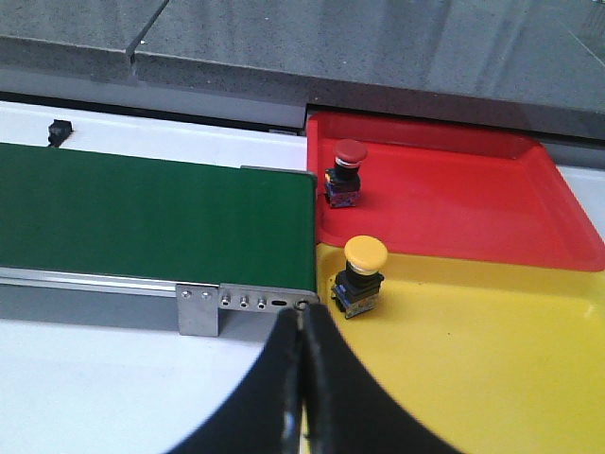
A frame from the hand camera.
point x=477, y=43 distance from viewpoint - 28.4 in
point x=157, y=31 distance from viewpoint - 24.2 in
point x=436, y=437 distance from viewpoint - 2.5 in
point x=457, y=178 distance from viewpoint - 24.1 in
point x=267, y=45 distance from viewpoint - 24.7 in
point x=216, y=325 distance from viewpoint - 15.6 in
